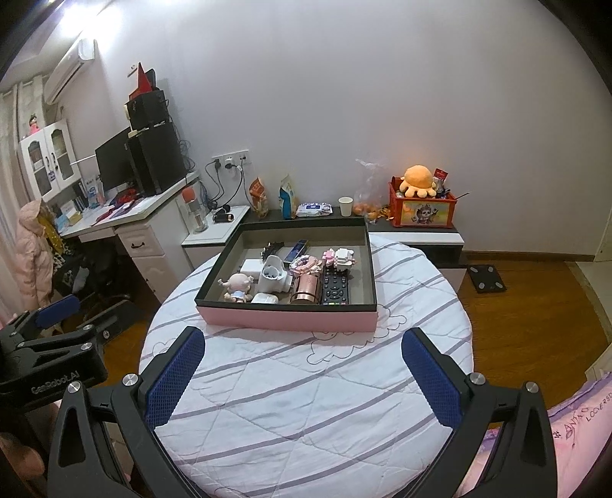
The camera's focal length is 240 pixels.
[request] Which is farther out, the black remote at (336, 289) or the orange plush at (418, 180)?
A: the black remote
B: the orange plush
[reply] B
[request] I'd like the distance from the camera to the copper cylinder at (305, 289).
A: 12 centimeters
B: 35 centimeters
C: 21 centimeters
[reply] B
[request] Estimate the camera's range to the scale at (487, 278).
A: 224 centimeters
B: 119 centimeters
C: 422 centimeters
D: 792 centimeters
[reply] B
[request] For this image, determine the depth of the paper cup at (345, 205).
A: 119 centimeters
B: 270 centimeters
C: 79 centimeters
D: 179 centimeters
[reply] A
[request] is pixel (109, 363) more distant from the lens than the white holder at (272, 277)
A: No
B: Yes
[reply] B
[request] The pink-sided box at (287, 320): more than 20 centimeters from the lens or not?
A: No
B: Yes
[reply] B
